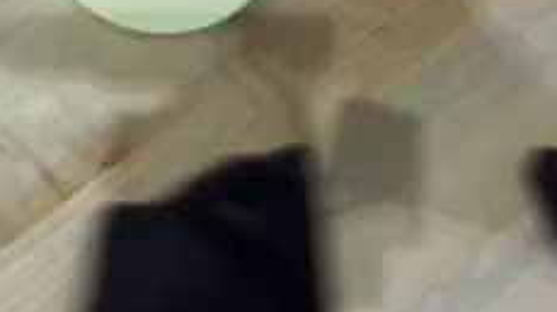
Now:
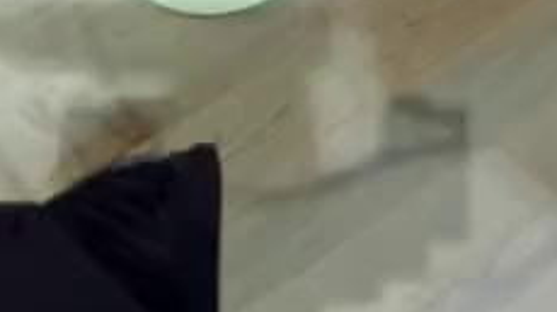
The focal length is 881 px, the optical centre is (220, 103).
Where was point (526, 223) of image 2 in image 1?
[504, 224]
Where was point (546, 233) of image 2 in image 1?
[524, 233]
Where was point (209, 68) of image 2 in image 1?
[178, 88]
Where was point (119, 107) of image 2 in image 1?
[90, 131]
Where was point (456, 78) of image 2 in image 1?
[426, 83]
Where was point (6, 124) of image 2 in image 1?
out of view
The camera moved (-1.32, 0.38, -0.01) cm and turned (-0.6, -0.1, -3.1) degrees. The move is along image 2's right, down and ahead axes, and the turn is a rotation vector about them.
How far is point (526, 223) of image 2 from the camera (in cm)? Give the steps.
In image 1: (504, 224)
Lens distortion: small
With the camera's turn undone = (504, 224) rotated by (0.6, 0.1, 3.1) degrees = (499, 230)
Disparity in x = 499 - 526 = -27 px
Pixels from centre = 499 - 220 = 279 px
Depth = (focal length · move right - pixels from centre · move ahead) / disparity = (881 · (-1.32) - 279 · (-0.01)) / (-27) = (-1162.92 - (-2.79)) / (-27) = -1160.13 / (-27) = 43.0 cm
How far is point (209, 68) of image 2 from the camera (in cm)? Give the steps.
In image 1: (178, 88)
Lens distortion: small
With the camera's turn undone = (178, 88) rotated by (0.6, 0.1, 3.1) degrees = (181, 77)
Disparity in x = 181 - 209 = -28 px
Pixels from centre = 181 - 220 = -39 px
Depth = (focal length · move right - pixels from centre · move ahead) / disparity = (881 · (-1.32) - (-39) · (-0.01)) / (-28) = (-1162.92 - 0.39) / (-28) = -1163.31 / (-28) = 41.5 cm
